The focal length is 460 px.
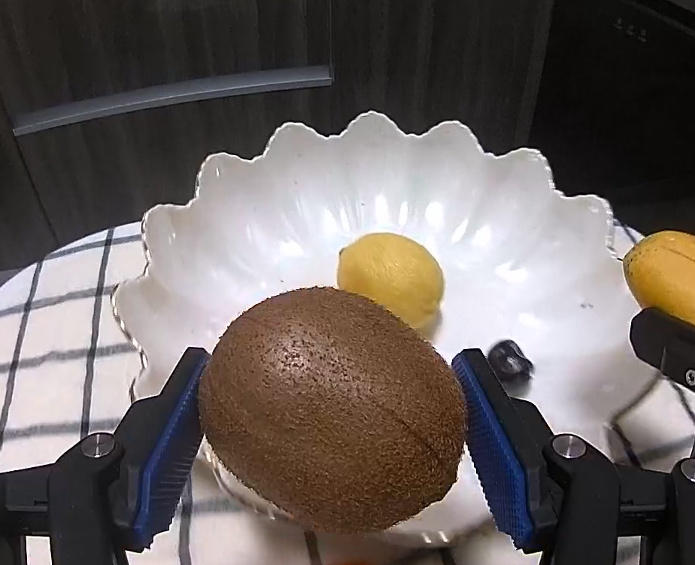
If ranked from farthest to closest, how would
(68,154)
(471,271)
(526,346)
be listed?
(68,154) → (471,271) → (526,346)

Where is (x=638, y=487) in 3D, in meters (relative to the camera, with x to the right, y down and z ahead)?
(0.053, 0.039, 0.067)

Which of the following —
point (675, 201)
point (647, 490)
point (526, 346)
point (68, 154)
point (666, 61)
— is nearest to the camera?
point (647, 490)

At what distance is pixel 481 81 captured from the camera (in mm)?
798

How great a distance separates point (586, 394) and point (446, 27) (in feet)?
2.311

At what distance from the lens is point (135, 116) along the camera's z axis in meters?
0.692

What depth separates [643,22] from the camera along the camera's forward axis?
479 mm

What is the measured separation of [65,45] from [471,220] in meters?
0.686

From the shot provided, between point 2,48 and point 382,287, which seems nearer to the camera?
point 382,287

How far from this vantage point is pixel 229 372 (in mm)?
93

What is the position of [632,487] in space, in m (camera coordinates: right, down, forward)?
(0.052, 0.039, 0.067)

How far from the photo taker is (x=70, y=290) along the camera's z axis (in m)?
0.301

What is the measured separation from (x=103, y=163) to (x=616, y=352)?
0.827m

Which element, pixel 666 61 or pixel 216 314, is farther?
pixel 666 61

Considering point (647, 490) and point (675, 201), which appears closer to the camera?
point (647, 490)

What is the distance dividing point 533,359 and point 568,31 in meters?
0.673

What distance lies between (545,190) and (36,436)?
361mm

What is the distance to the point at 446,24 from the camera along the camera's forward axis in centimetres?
70.3

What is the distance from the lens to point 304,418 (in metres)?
0.087

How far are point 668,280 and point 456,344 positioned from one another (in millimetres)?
149

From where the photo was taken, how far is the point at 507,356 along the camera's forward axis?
234 mm

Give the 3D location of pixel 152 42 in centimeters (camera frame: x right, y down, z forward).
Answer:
(-31.1, -37.7, 61.7)

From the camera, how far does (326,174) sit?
32.9cm
